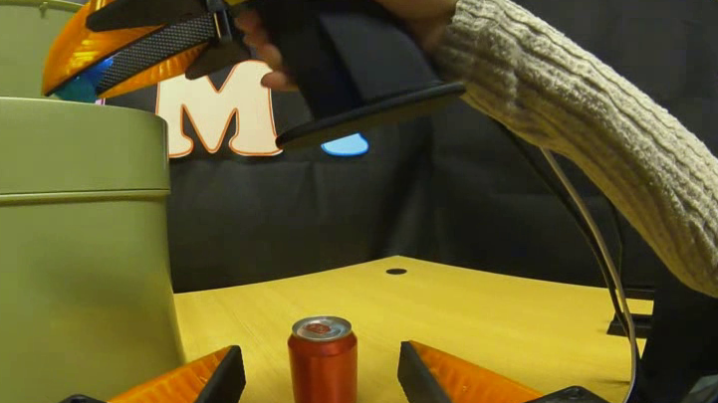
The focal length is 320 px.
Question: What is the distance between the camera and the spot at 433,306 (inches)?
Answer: Looks like 21.2 inches.

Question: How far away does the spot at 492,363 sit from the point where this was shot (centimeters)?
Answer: It's about 30.9 centimeters away.

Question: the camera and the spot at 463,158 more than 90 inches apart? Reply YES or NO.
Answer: NO.

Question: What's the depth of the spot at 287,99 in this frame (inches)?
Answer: It's 30.4 inches away.

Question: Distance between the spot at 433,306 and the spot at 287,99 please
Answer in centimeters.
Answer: Estimated: 65.1 centimeters.

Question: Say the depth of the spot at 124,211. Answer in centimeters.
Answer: Somewhere near 11.6 centimeters.

